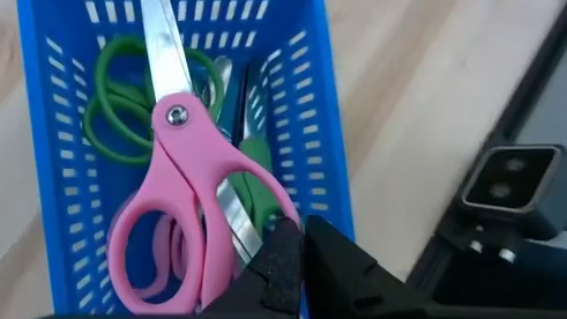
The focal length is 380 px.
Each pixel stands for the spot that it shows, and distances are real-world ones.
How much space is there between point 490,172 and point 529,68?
0.09m

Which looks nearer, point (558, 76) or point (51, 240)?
point (51, 240)

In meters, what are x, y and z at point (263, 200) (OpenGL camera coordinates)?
(-0.009, -0.019, -0.173)

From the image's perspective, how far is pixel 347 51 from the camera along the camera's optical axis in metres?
0.23

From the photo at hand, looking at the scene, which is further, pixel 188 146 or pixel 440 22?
pixel 440 22

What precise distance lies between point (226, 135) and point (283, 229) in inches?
4.34

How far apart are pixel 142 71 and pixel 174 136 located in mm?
81

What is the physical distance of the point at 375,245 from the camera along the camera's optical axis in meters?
0.23

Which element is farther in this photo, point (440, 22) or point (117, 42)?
point (440, 22)

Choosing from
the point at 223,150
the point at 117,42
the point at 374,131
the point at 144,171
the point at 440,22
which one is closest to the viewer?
the point at 223,150

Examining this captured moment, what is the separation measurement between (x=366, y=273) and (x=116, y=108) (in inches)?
5.38

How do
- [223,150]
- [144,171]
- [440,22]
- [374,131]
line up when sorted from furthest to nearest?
1. [440,22]
2. [374,131]
3. [144,171]
4. [223,150]

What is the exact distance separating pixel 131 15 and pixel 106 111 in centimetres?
4.0

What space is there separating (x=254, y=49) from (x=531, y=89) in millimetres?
210

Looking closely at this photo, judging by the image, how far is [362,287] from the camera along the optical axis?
6.6cm

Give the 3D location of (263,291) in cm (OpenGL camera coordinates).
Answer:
(-0.3, -2.3, -6.3)

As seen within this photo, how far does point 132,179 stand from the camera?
0.18m

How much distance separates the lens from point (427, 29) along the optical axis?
9.84 inches

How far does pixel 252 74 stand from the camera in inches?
7.93

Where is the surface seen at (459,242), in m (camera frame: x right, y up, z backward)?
(0.111, -0.053, -0.243)

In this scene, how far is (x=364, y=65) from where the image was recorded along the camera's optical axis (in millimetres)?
232

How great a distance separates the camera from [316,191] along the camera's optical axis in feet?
0.57

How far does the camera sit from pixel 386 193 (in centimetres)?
23.2
